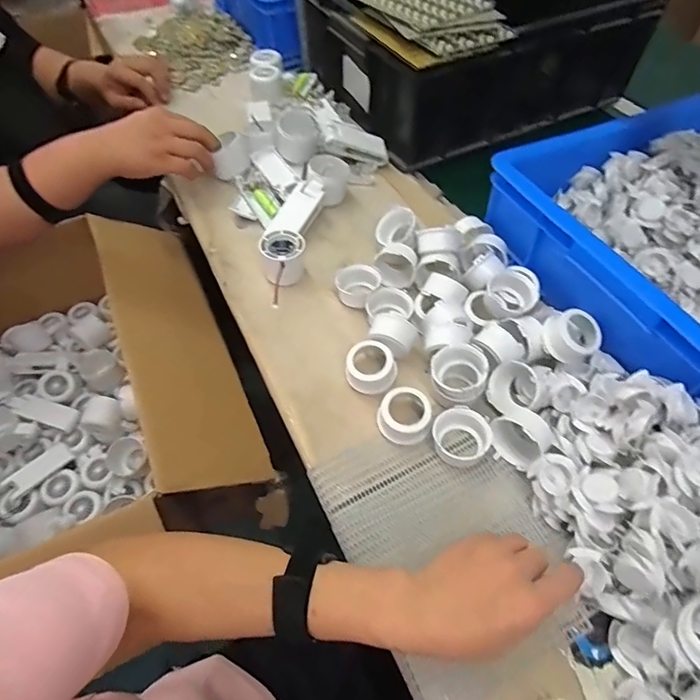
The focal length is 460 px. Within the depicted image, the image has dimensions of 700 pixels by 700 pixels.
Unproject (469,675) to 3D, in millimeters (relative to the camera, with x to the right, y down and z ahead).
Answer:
(90, 246, 350)

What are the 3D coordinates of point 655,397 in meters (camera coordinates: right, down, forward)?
(0.266, 0.041, 0.402)

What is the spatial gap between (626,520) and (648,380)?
127 mm

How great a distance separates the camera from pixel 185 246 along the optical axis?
901 mm

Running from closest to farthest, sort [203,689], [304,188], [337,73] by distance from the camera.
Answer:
[203,689] → [304,188] → [337,73]

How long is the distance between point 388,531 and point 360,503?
34mm

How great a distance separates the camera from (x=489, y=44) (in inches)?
21.96

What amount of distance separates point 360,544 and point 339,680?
234 mm

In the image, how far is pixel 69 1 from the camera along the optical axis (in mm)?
1470

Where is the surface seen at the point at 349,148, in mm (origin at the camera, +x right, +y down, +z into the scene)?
(-1, -296, 682)

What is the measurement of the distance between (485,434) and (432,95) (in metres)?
0.483

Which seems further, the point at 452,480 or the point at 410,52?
the point at 410,52

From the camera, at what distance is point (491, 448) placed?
44.7cm

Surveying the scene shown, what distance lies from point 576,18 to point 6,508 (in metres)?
1.088

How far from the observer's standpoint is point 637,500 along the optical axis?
0.371 meters

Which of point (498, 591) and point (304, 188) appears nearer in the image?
point (498, 591)

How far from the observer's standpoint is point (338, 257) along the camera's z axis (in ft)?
2.005

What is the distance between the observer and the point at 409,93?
638 millimetres

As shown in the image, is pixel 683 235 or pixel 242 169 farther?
pixel 242 169

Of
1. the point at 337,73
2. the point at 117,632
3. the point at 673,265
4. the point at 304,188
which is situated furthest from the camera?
the point at 337,73

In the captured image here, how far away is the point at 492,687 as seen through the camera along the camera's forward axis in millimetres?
346

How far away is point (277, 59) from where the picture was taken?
2.718 feet

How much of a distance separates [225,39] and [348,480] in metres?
0.958
